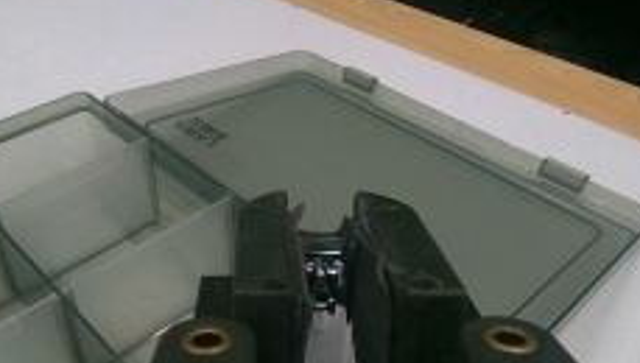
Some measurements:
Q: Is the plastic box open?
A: Yes, the box is open with its lid folded back.
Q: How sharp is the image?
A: Slightly blurry and grainy
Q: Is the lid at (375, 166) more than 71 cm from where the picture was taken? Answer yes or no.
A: no
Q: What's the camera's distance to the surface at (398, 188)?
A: The camera is separated from the surface at (398, 188) by 27.5 cm.
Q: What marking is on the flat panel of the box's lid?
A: There is a small patch of dark lettering near one corner.
